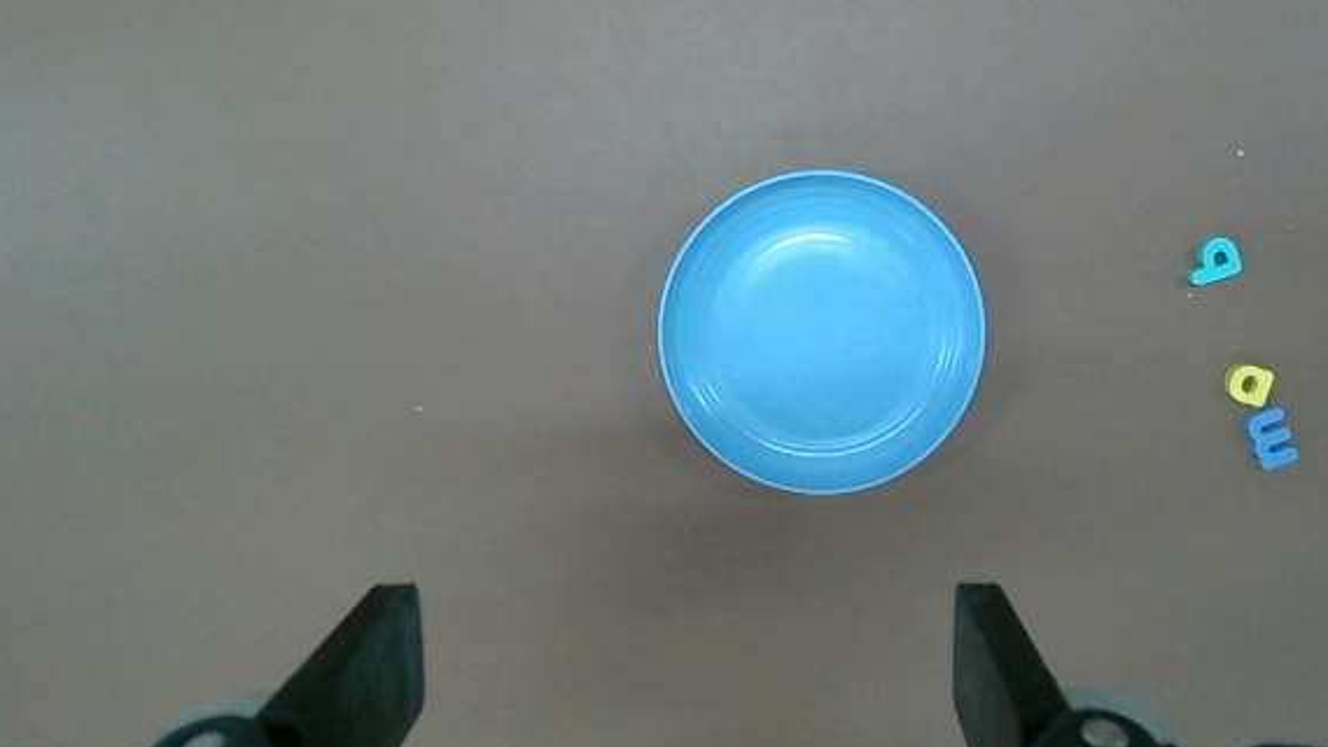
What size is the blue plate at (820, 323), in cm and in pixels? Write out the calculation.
Real size ≈ 19.8 cm
Edge pixels: (708, 447), (937, 217)
Apparent size = √((937 - 708)² + (447 - 217)²) = 325 px
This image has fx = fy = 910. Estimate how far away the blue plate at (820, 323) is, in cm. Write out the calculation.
Depth = focal length × real size / apparent size = 910 × 19.8 / 325 = 55.4 cm
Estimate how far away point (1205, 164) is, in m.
0.559
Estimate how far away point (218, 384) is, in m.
0.583
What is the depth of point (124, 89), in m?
0.571
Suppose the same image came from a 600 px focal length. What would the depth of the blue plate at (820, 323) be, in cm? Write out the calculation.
Depth = focal length × real size / apparent size = 600 × 19.8 / 325 = 36.6 cm
